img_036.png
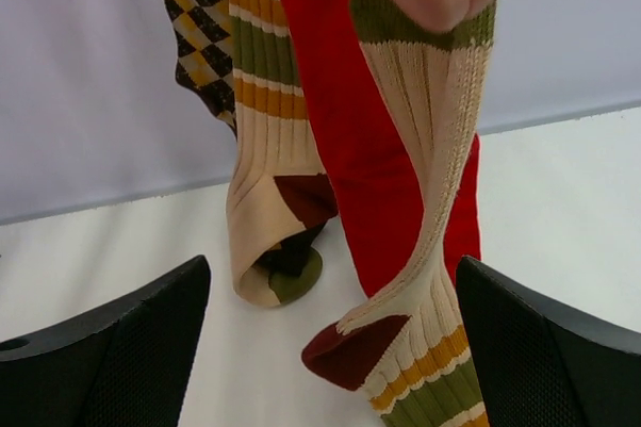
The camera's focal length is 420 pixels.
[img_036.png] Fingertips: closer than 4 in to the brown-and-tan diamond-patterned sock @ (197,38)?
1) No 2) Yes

1) No

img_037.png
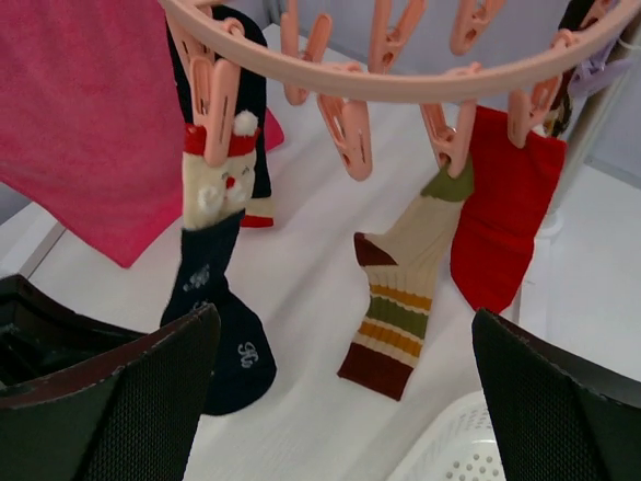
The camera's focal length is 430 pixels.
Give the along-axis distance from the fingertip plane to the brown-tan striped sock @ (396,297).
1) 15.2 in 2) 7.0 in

2) 7.0 in

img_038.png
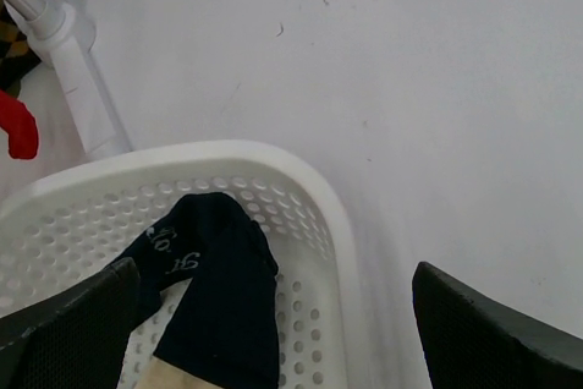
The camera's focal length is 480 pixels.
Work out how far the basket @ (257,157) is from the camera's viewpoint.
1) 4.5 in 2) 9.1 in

2) 9.1 in

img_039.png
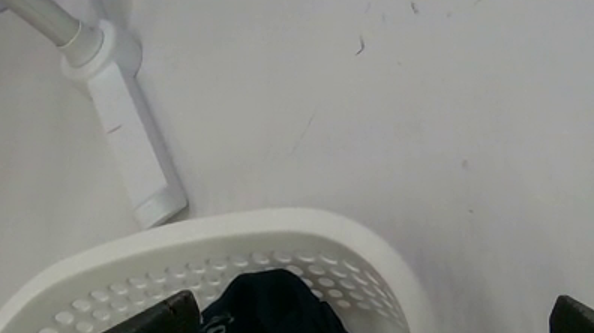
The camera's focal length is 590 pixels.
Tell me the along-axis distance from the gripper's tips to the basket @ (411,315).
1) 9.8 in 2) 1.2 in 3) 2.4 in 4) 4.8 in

2) 1.2 in

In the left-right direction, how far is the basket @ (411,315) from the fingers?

0.5 in to the right

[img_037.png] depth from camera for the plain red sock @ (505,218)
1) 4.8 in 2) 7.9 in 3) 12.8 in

3) 12.8 in

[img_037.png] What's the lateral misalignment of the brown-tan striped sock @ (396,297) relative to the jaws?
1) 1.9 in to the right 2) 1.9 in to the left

1) 1.9 in to the right

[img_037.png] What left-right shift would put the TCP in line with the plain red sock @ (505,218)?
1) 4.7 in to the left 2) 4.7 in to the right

2) 4.7 in to the right

